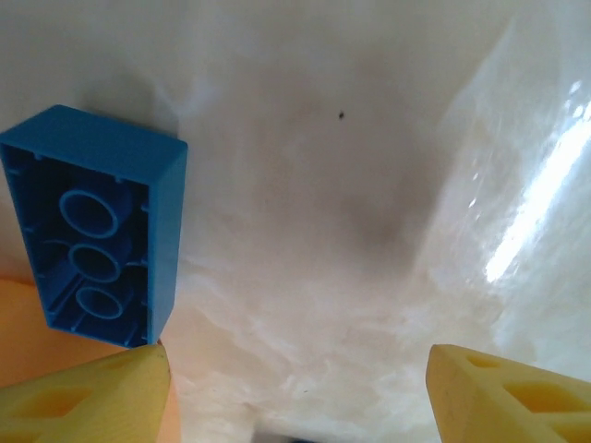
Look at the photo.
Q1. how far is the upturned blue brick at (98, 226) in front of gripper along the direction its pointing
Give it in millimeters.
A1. Roughly 7 mm.

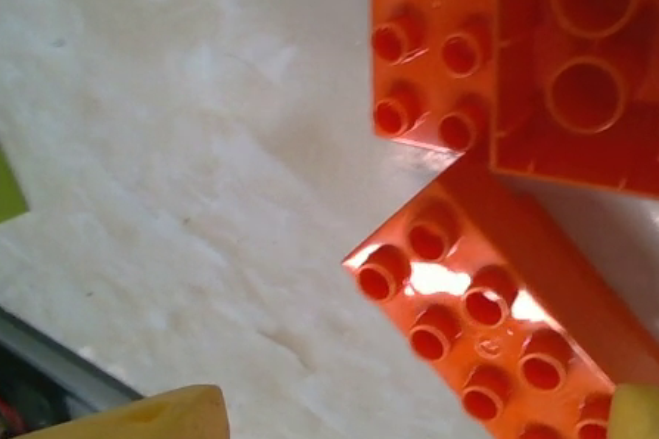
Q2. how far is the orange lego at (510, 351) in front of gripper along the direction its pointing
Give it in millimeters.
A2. Roughly 19 mm.

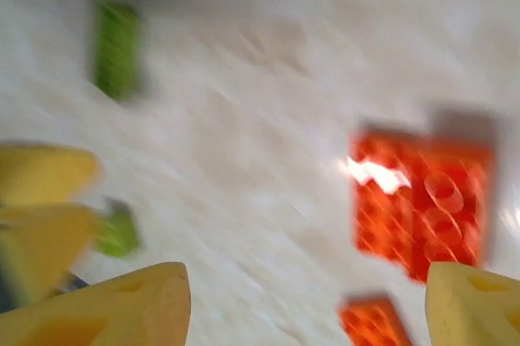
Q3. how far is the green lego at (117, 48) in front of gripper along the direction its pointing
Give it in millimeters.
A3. Roughly 214 mm.

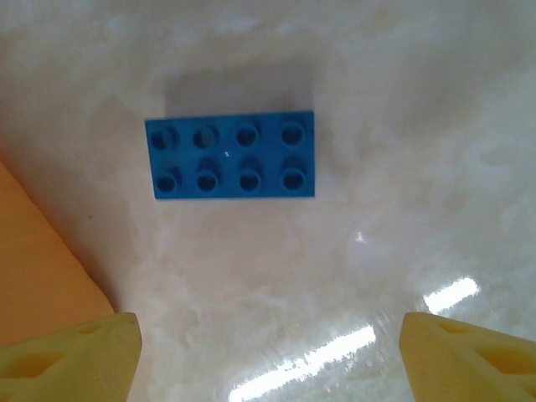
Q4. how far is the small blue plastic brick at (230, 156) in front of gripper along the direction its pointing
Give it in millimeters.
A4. Roughly 49 mm.

